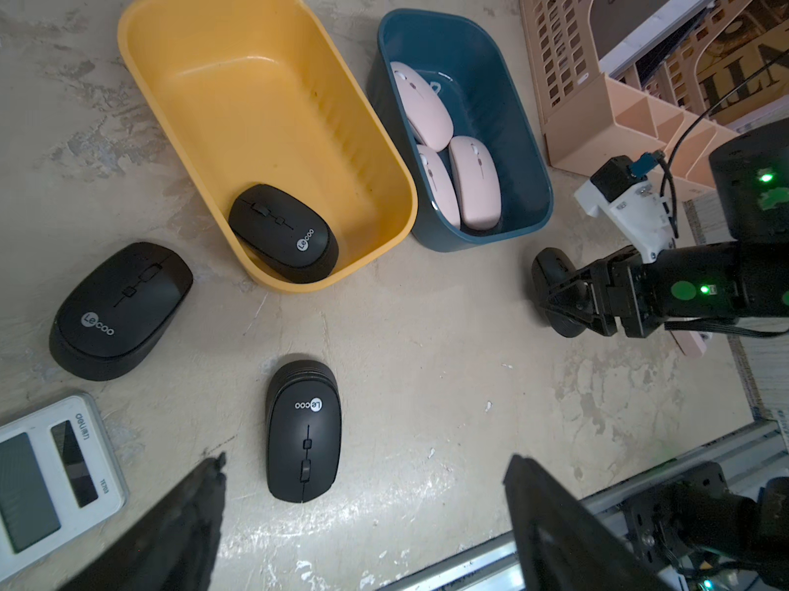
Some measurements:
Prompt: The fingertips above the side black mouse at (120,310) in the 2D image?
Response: nope

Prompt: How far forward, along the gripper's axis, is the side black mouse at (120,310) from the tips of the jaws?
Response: ~13.2 cm

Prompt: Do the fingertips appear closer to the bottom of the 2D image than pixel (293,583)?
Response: nope

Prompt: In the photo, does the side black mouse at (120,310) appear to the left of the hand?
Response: yep

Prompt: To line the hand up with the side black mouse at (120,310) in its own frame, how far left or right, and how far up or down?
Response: 17.3 cm left and 2.6 cm down

